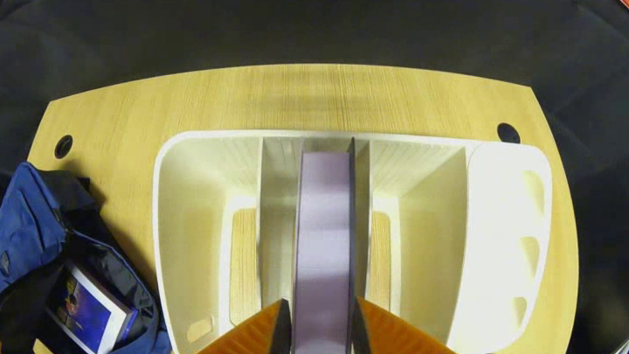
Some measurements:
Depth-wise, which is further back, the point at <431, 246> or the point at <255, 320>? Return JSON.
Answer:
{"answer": "point at <431, 246>"}
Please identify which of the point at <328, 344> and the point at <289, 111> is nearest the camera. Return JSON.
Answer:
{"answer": "point at <328, 344>"}
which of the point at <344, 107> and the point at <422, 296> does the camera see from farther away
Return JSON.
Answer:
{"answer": "point at <344, 107>"}
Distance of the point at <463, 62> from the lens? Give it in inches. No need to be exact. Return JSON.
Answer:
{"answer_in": 15}
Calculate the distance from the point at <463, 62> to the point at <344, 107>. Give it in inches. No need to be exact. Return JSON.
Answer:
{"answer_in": 9}
